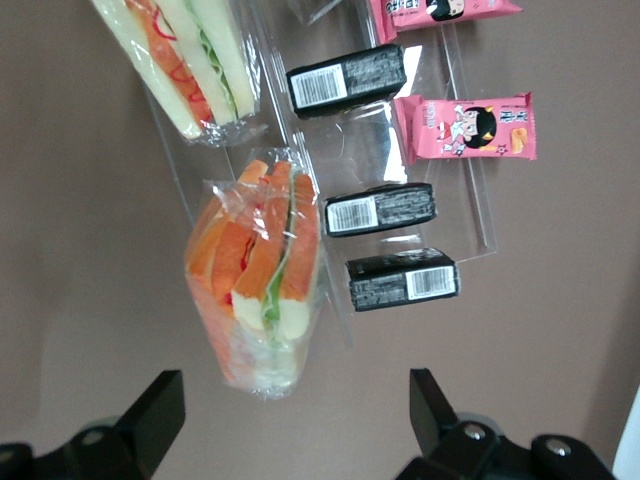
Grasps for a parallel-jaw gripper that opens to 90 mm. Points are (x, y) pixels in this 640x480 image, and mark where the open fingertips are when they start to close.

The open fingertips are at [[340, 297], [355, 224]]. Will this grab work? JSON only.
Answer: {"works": false, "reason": "blocked"}

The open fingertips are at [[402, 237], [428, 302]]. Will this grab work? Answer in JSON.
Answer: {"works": true}

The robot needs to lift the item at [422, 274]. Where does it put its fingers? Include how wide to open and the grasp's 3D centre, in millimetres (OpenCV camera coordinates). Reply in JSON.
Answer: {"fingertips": [[398, 237], [404, 307]], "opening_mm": 54, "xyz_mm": [58, 24, 289]}

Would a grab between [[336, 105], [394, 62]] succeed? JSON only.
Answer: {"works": false, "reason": "finger_hits_object"}

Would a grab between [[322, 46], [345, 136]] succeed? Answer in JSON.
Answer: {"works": true}

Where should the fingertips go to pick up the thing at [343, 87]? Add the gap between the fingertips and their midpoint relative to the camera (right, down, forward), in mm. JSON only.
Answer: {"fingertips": [[333, 50], [350, 128]], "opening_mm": 52, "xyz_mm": [12, -104, 264]}

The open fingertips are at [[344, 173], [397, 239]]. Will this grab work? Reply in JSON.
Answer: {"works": false, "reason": "blocked"}

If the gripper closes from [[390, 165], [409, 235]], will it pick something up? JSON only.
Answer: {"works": true}

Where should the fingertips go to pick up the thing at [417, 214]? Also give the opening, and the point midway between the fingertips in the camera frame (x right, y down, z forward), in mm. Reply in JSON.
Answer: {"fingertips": [[371, 168], [375, 242]], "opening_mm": 54, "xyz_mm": [36, -25, 279]}

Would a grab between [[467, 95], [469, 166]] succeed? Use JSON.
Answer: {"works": true}

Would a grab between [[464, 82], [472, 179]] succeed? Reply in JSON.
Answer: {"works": true}

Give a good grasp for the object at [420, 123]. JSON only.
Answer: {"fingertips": [[457, 170], [458, 93]]}

